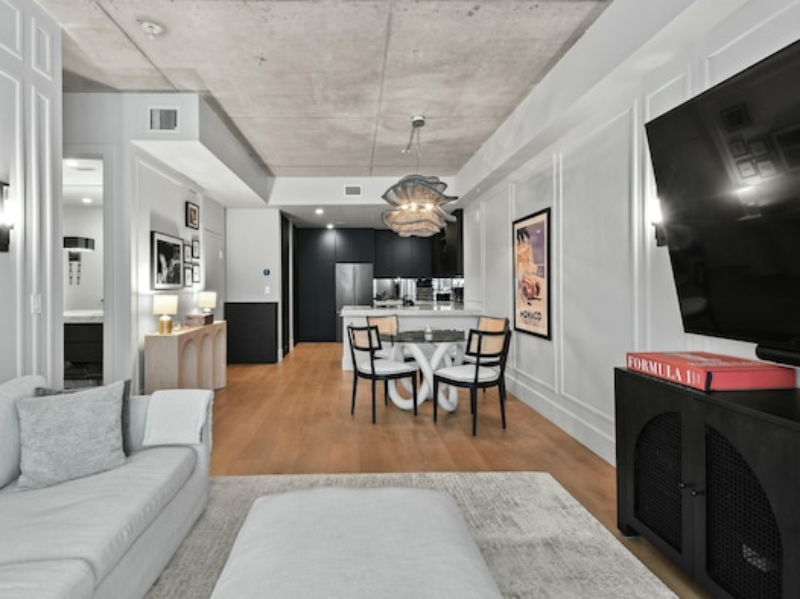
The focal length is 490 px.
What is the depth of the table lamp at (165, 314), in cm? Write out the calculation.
Edges: (165, 294), (165, 334)
Physical size: about 39.5 cm
Size in pixels = 334 - 294 = 40 px
Distance from the camera = focal length * physical size / size in pixels = 490 * 39.5 / 40 = 483.9 cm
